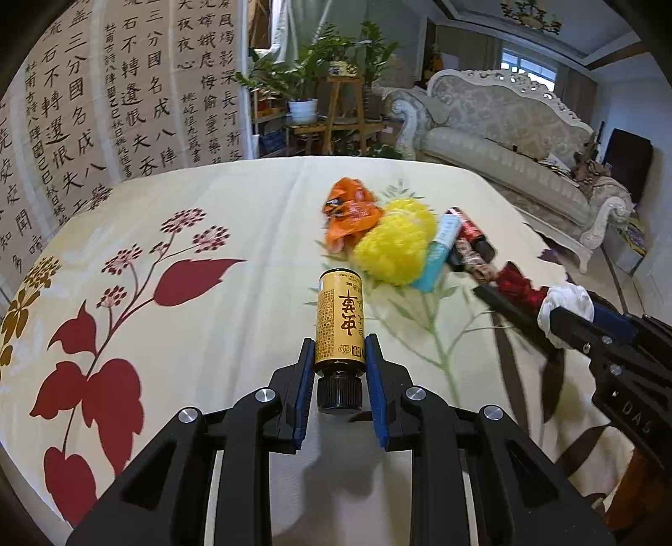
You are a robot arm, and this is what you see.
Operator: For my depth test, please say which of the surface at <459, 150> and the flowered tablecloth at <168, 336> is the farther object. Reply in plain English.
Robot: Of the two, the surface at <459, 150> and the flowered tablecloth at <168, 336>, the farther is the surface at <459, 150>.
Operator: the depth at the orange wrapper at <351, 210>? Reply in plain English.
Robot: The orange wrapper at <351, 210> is at a depth of 212 mm.
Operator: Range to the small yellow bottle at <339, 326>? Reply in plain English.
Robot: The scene depth at the small yellow bottle at <339, 326> is 113 mm.
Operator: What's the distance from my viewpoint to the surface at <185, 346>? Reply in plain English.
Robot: In this image, the depth of the surface at <185, 346> is roughly 146 mm.
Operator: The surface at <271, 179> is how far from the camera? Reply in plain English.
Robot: The distance between the lens and the surface at <271, 179> is 329 mm.
